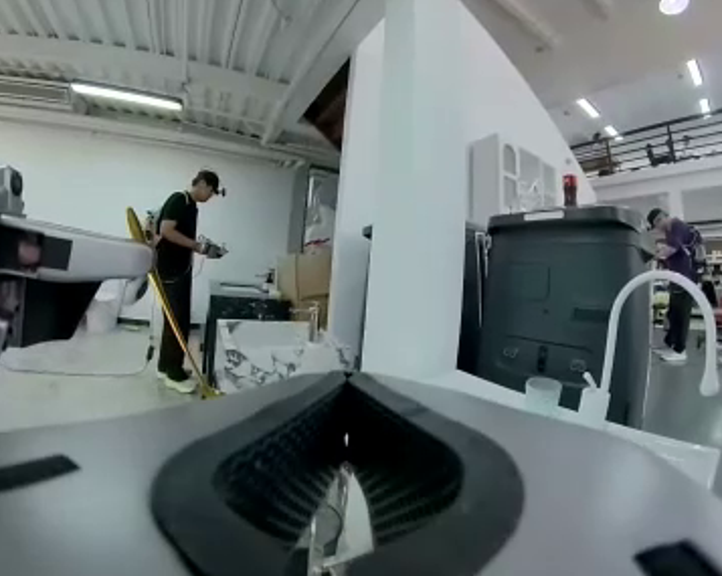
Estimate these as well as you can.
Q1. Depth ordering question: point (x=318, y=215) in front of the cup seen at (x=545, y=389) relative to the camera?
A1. no

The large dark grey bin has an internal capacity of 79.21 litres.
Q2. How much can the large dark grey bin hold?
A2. The large dark grey bin can hold 79.21 litres.

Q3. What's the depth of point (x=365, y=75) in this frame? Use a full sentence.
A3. In camera coordinates, point (x=365, y=75) has a depth of 1.67 metres.

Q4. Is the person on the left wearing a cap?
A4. Yes, the person on the left has a dark cap on.

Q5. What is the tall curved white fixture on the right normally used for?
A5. It looks like a faucet, which is used to dispense water.

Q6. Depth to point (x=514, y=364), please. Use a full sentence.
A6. Point (x=514, y=364) lies at roughly 1.00 metres from the camera.

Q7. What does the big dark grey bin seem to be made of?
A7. Hard plastic

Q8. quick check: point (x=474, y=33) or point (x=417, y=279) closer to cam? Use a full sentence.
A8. Between point (x=417, y=279) and point (x=474, y=33), the nearer to the camera turns out to be point (x=417, y=279).

